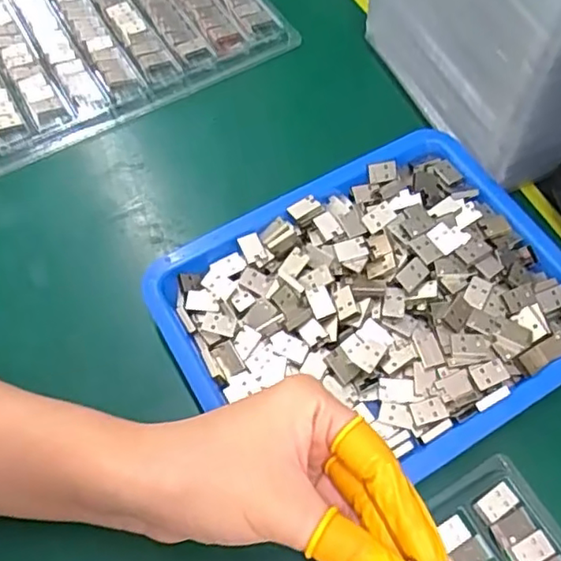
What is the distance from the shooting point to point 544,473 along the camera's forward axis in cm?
32.6

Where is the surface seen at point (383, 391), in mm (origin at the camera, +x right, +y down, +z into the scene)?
(55, 58, 327)

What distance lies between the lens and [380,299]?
341 mm

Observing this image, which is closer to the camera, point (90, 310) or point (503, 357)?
point (503, 357)

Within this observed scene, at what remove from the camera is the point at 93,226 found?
0.396 meters

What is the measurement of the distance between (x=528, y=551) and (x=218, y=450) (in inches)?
6.47

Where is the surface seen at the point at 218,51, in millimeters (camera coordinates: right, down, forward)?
(-47, -171, 457)

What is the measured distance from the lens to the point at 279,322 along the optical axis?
1.133 ft

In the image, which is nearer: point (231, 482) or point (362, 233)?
point (231, 482)

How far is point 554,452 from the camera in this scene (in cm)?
32.8

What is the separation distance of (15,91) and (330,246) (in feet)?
0.862

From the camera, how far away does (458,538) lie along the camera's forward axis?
11.83 inches

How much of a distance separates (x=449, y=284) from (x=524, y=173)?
0.095 m

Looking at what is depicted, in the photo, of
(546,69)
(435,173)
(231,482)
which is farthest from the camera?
(435,173)

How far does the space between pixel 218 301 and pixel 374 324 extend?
0.087 m

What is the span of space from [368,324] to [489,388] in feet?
0.231

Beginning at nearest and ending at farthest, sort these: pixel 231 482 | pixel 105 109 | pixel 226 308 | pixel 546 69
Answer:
pixel 231 482
pixel 546 69
pixel 226 308
pixel 105 109

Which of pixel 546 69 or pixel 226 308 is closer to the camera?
pixel 546 69

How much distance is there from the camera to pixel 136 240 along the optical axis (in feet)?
1.282

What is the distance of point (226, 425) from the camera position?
251 millimetres

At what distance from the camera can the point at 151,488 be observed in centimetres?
23.6

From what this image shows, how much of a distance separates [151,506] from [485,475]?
173 mm

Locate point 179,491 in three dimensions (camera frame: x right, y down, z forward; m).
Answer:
(-0.037, 0.078, 0.233)
